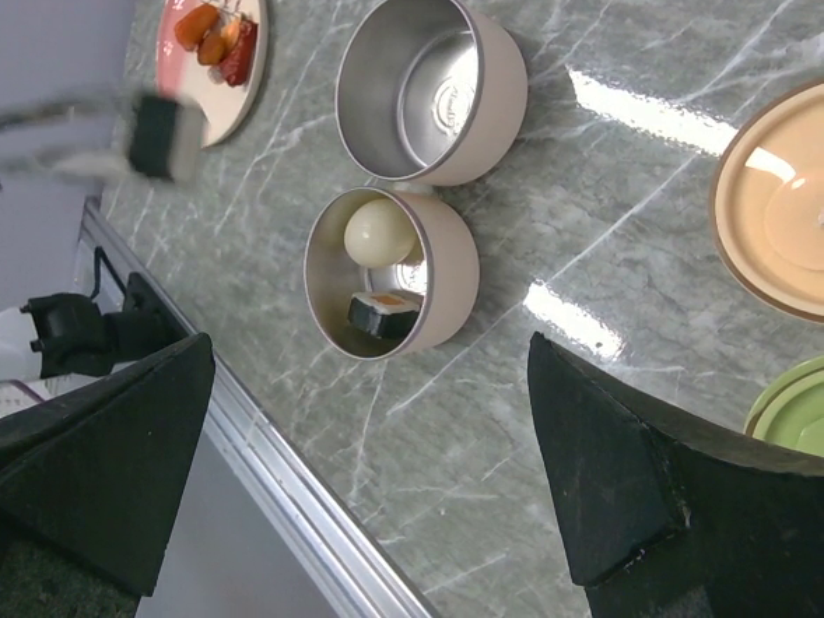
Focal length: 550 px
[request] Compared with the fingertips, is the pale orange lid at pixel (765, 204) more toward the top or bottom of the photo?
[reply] The pale orange lid at pixel (765, 204) is closer to the top edge than the fingertips.
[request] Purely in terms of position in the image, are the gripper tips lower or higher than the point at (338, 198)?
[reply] In the image, the gripper tips appear lower than the point at (338, 198).
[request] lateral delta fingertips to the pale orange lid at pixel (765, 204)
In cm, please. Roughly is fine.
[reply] Something like 19 centimeters to the right.
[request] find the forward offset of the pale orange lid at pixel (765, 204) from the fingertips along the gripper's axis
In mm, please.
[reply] About 115 millimeters along the axis.
